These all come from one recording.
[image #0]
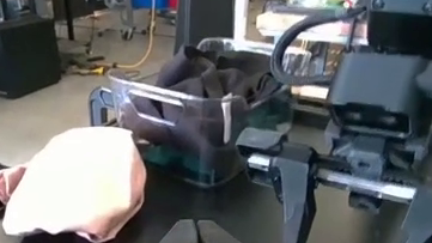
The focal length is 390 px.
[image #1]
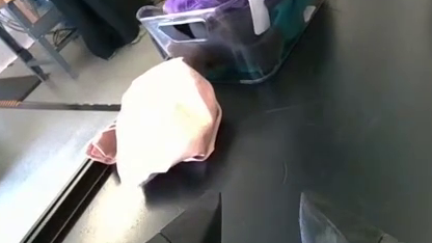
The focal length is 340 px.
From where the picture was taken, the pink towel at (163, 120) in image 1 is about 0.344 m away.
